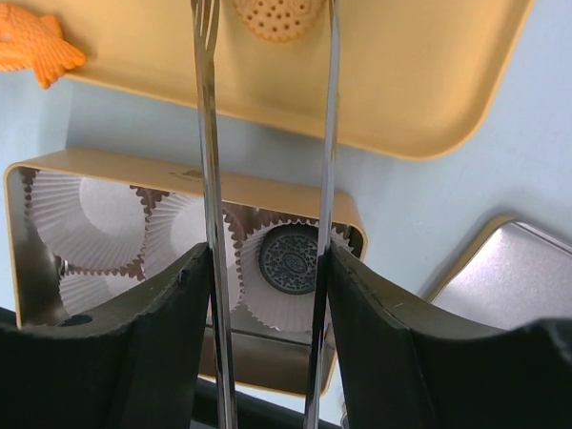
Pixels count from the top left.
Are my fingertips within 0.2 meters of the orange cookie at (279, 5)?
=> Yes.
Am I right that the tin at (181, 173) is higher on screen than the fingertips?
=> Yes.
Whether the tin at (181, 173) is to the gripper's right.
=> No.
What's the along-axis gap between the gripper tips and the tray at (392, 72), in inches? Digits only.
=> 3.9
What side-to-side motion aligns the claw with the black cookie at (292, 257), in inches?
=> 0.5 to the right
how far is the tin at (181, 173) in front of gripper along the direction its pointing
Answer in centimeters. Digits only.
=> 6.8
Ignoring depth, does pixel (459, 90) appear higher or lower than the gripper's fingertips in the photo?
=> Higher.
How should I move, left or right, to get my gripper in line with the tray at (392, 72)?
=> right
